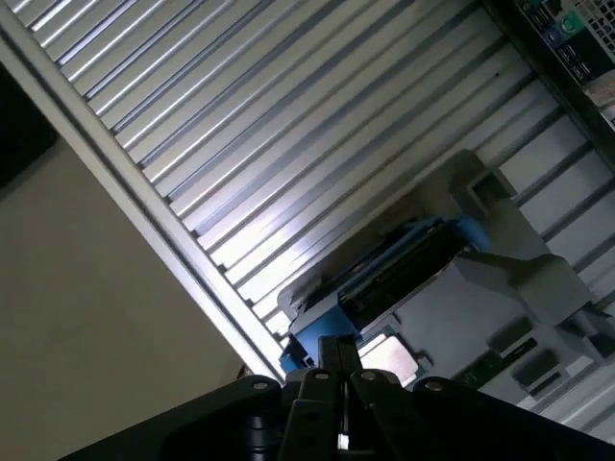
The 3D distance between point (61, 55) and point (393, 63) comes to 12.9 inches.
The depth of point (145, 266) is 49.8 inches.
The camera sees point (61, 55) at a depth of 14.7 inches.
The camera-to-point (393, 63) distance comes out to 14.5 inches.
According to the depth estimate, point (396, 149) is 14.7 inches from the camera.
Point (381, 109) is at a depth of 14.6 inches.
